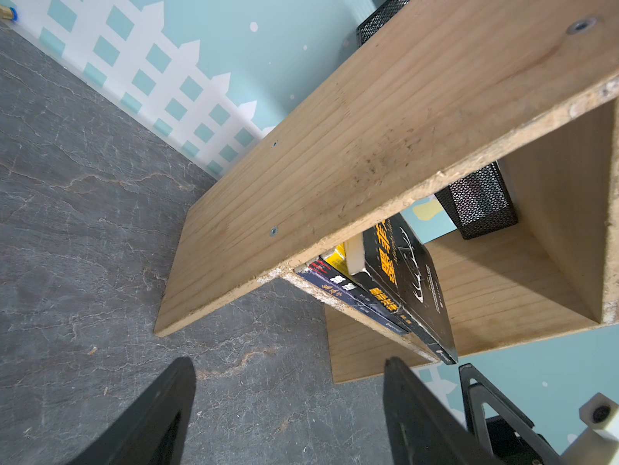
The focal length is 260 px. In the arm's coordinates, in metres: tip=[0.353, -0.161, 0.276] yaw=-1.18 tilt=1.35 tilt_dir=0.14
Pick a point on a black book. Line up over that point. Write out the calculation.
Black book: pixel (389, 260)
Where the gripper would land: (52, 447)
Gap right in the picture ~ 0.147 m
Gap up in the picture ~ 0.125 m
Picture right, in the arm's axes = (cos(yaw), sin(yaw)) = (cos(-1.18), sin(-1.18)) = (0.381, -0.925)
Picture up, in the arm's axes = (-sin(yaw), cos(yaw)) = (0.925, 0.381)
Move = gap right * picture right + gap up * picture up = 0.147 * (0.381, -0.925) + 0.125 * (0.925, 0.381) = (0.172, -0.088) m
Target = tip + move = (0.353, -0.161) + (0.172, -0.088) = (0.525, -0.249) m
Distance to move = sqrt(0.172**2 + (-0.088)**2) = 0.193 m
Lined up before the move (within 0.02 m)? 0.193 >= 0.02, so no
